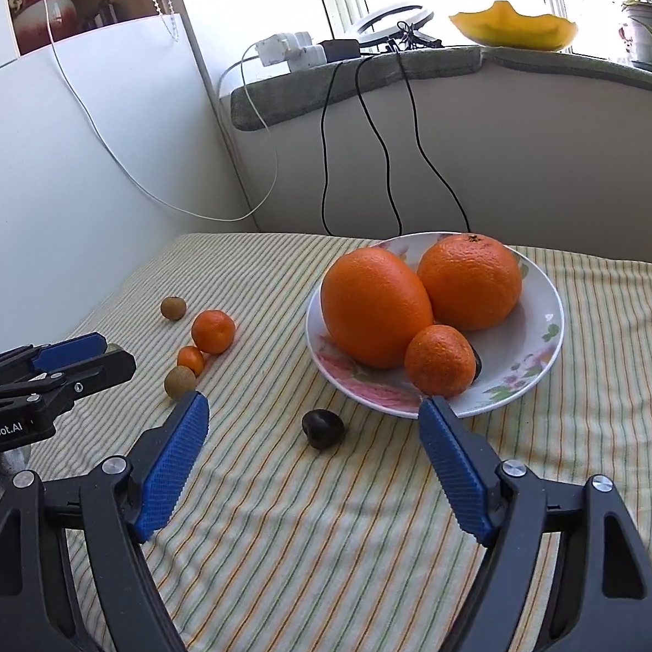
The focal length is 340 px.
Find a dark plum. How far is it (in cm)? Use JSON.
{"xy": [322, 428], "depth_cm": 18.3}
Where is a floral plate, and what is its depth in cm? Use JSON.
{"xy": [538, 347], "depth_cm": 16.8}
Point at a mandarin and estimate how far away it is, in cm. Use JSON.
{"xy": [439, 359], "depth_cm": 15.4}
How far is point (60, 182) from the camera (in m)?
0.339
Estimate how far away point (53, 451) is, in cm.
22.3
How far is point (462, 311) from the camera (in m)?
0.193
